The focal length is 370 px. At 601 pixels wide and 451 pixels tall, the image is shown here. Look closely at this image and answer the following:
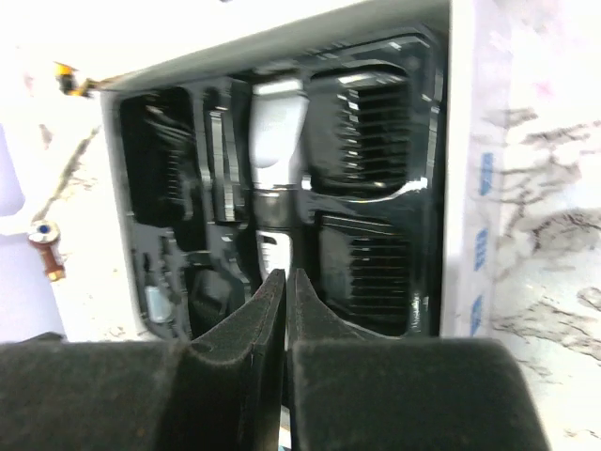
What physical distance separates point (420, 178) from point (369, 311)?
6.4 cm

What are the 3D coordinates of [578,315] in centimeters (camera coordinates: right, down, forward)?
(11.9, 3.8, 15.7)

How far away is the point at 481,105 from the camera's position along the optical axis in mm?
125

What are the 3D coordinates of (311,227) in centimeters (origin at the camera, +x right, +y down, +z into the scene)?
(0.4, 0.0, 18.0)

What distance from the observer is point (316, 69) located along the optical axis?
0.512ft

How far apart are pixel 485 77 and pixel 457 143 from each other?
0.03m

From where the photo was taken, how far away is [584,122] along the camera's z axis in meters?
0.14

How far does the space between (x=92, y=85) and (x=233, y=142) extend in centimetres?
29.0

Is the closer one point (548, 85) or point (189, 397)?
point (189, 397)

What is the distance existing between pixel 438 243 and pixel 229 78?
136 millimetres

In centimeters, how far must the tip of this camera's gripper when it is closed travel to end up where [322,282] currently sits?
3.7

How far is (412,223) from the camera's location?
0.14 metres

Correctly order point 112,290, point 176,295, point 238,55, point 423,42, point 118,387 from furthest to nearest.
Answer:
1. point 112,290
2. point 176,295
3. point 238,55
4. point 423,42
5. point 118,387

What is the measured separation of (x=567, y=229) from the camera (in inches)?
6.05

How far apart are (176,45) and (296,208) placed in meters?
0.11

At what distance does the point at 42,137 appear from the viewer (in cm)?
52.9

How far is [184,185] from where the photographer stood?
278mm

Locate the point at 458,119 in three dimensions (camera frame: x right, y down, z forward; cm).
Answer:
(5.0, -3.4, 11.7)

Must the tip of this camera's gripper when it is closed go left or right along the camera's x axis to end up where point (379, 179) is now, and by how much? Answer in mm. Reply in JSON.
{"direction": "right", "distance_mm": 37}

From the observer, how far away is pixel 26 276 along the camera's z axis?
0.71 metres

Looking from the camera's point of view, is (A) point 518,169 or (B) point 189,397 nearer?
(B) point 189,397

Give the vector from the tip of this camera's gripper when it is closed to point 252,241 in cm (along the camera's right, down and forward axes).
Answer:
(-2.4, -1.2, 6.9)

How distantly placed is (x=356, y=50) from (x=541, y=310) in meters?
0.14

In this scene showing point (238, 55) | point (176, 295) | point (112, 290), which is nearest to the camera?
point (238, 55)

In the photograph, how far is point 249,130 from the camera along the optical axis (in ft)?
0.67

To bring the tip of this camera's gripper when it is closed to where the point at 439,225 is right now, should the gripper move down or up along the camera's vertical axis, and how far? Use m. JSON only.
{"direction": "up", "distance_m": 0.021}

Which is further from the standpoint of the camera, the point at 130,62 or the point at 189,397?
the point at 130,62
